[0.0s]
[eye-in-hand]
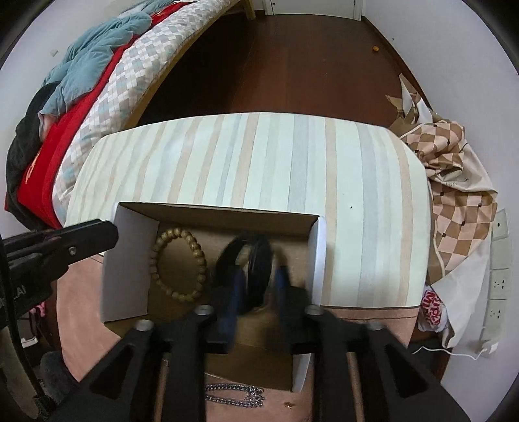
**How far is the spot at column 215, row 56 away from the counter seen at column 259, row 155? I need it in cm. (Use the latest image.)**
About 133.2 cm.

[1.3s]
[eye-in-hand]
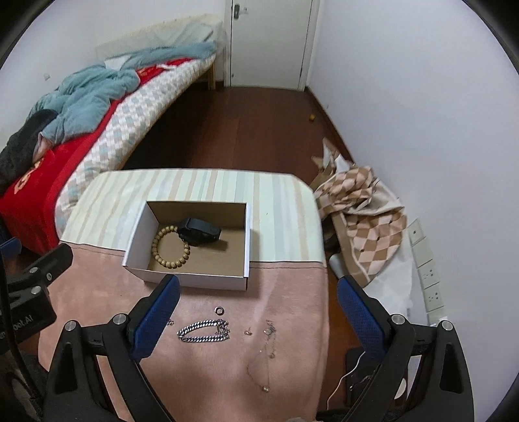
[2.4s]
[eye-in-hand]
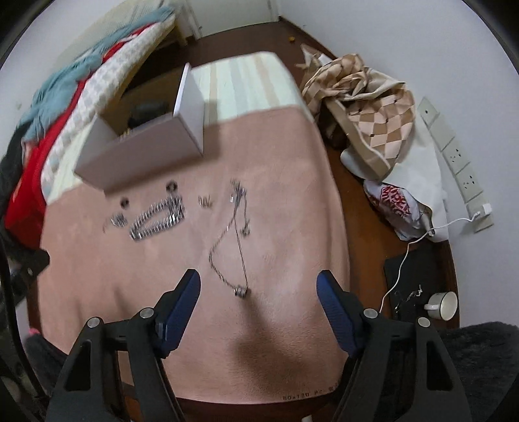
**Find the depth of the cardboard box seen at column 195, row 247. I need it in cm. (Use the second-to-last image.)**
About 33.7 cm.

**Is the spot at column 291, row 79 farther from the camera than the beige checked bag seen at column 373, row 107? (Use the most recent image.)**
No.

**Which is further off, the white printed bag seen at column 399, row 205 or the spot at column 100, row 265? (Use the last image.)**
The white printed bag seen at column 399, row 205.

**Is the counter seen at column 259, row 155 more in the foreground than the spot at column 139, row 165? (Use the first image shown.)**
Yes.

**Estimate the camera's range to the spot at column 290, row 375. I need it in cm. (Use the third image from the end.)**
About 11.4 cm.

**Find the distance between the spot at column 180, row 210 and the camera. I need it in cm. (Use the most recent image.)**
About 20.6 cm.

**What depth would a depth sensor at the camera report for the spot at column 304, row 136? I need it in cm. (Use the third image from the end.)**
About 21.4 cm.

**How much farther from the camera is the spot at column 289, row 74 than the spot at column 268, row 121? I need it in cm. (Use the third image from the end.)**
About 61.1 cm.

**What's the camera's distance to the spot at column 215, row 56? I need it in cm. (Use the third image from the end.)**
About 99.8 cm.

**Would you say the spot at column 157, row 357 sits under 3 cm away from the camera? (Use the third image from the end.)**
No.

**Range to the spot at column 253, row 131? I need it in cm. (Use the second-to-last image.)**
About 135.5 cm.

